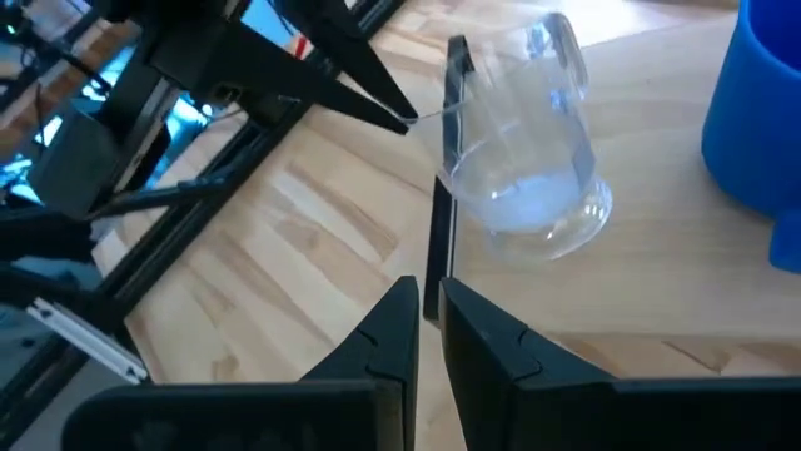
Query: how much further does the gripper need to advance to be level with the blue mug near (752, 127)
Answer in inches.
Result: The blue mug near (752, 127) is 2.5 inches ahead.
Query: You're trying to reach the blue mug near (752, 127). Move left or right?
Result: Right, I think.
